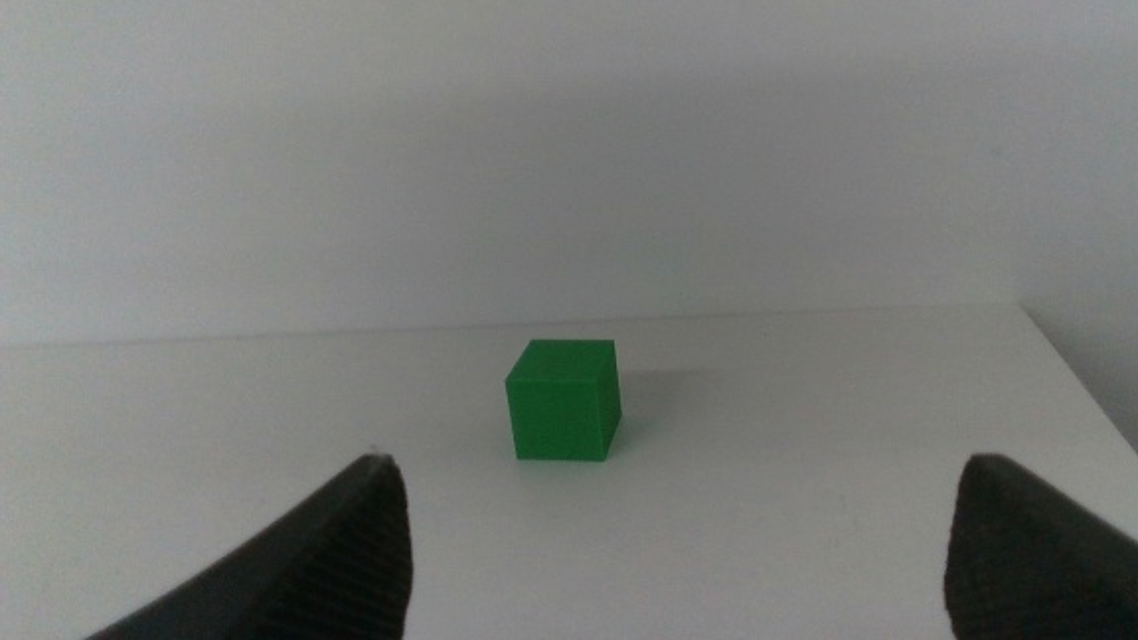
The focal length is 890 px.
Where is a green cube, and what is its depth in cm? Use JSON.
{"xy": [564, 400], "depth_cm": 47.9}
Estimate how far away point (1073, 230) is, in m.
0.617
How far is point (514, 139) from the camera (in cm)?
61.3
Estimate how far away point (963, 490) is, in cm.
11.4
